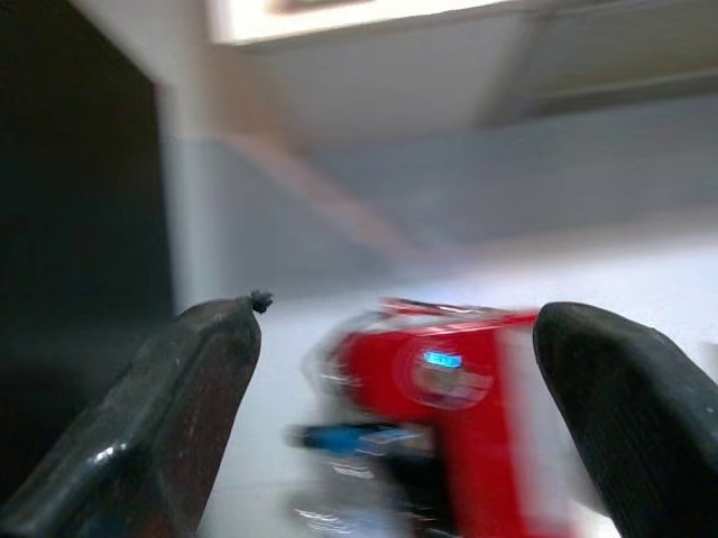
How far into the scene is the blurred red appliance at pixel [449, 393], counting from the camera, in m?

0.461

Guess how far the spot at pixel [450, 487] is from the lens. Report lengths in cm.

48.0

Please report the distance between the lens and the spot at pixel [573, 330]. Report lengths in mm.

86

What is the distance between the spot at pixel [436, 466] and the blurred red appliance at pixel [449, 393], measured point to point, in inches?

3.7

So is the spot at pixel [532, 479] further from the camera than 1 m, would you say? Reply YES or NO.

NO

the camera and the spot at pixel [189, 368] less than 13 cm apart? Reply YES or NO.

YES

